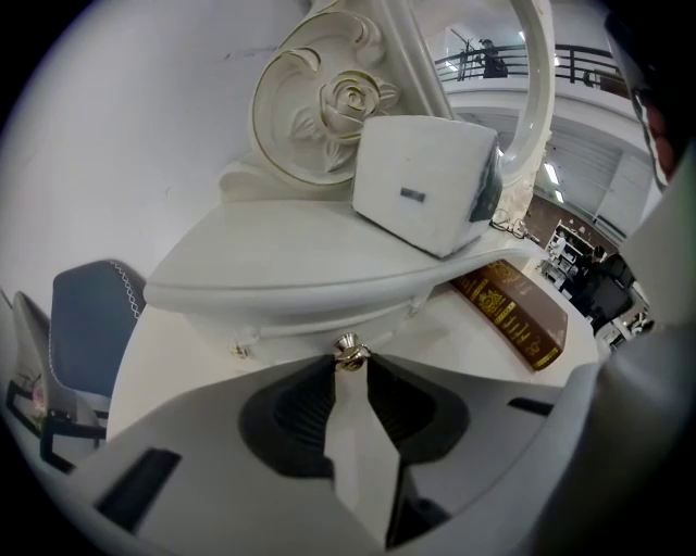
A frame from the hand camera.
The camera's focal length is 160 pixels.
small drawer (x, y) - [288, 324]
